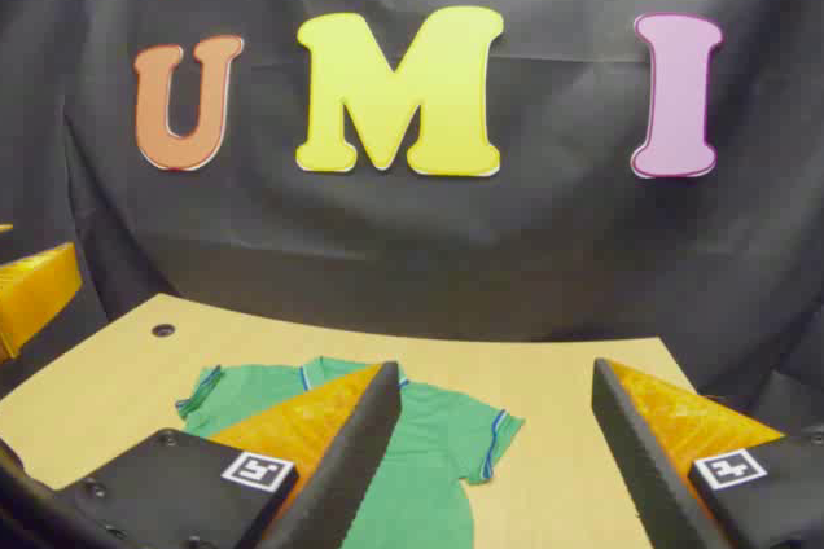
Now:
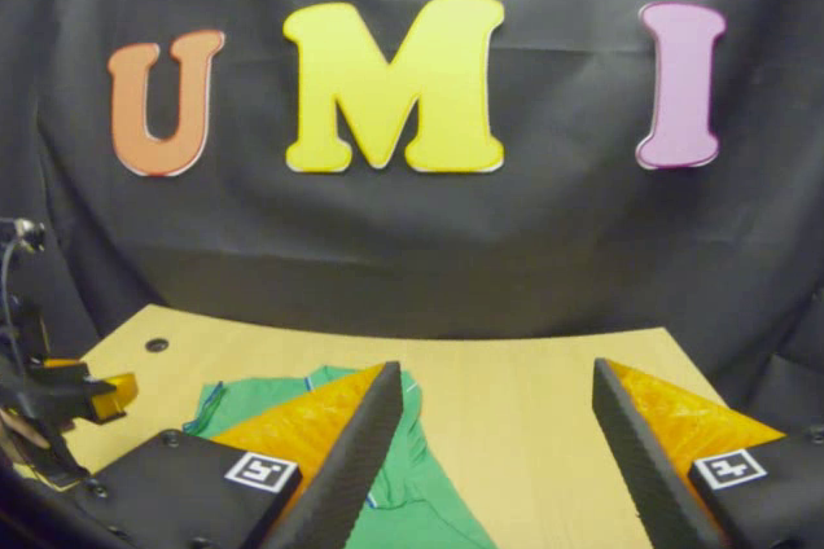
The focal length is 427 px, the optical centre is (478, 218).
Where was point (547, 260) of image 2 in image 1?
[541, 265]
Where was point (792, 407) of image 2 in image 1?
[790, 419]
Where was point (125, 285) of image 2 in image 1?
[137, 273]
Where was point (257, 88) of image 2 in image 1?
[271, 91]
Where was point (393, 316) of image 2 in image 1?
[392, 314]
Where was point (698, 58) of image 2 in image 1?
[695, 69]
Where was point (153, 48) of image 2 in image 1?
[177, 50]
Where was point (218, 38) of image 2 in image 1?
[237, 42]
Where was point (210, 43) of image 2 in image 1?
[230, 47]
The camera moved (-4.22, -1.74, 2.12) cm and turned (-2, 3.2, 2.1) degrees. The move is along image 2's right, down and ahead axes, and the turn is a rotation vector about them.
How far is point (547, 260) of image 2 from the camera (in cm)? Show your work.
In image 1: (541, 265)
Lens distortion: small
Without the rotation = (541, 265) rotated by (2, -3.2, -2.1) degrees = (518, 248)
Disparity in x = 518 − 547 = -29 px
Pixels from centre = 518 − 478 = 40 px
Depth = (focal length × move right − pixels from centre × move ahead) / disparity = (427 × (-4.22) − 40 × 2.12) / (-29) = (-1801.94 − 84.8) / (-29) = -1886.74 / (-29) = 65.1 cm
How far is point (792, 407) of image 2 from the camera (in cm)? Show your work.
In image 1: (790, 419)
Lens distortion: too large to triangulate
Depth ≈ 68.3 cm
